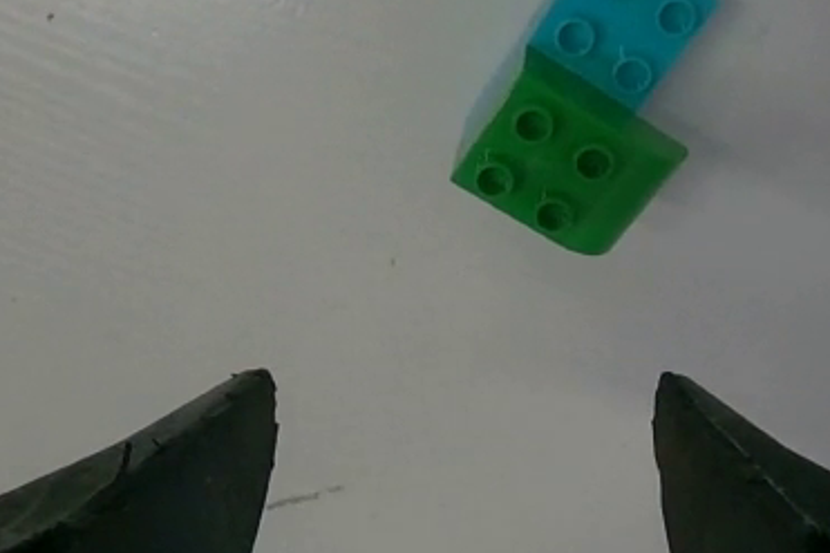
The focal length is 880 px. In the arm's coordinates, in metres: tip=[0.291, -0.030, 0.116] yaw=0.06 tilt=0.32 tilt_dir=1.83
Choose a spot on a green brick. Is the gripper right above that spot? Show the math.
Green brick: pixel (569, 169)
Spot straight below the gripper: (491, 211)
Offset right in the image ≈ 0.019 m
Offset up in the image ≈ 0.009 m
Image right, in the arm's axes = (cos(yaw), sin(yaw)) = (cos(0.06), sin(0.06)) = (0.998, 0.060)
Image up, in the arm's axes = (-sin(yaw), cos(yaw)) = (-0.060, 0.998)
Move = offset right · image right + offset up · image up = 0.019 · (0.998, 0.060) + 0.009 · (-0.060, 0.998) = (0.018, 0.010) m
New position = tip + move = (0.291, -0.030) + (0.018, 0.010) = (0.309, -0.020) m
Distance to move = √(0.018² + 0.010²) = 0.021 m
Lined up (within 0.02 m)? 0.021 ≥ 0.02, so no
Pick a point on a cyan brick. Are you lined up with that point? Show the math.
Cyan brick: pixel (632, 1)
Spot straight below the gripper: (491, 211)
Offset right in the image ≈ 0.031 m
Offset up in the image ≈ 0.043 m
Image right, in the arm's axes = (cos(yaw), sin(yaw)) = (cos(0.06), sin(0.06)) = (0.998, 0.060)
Image up, in the arm's axes = (-sin(yaw), cos(yaw)) = (-0.060, 0.998)
Move = offset right · image right + offset up · image up = 0.031 · (0.998, 0.060) + 0.043 · (-0.060, 0.998) = (0.028, 0.045) m
New position = tip + move = (0.291, -0.030) + (0.028, 0.045) = (0.319, 0.015) m
Distance to move = √(0.028² + 0.045²) = 0.053 m
Lined up (within 0.02 m)? 0.053 ≥ 0.02, so no
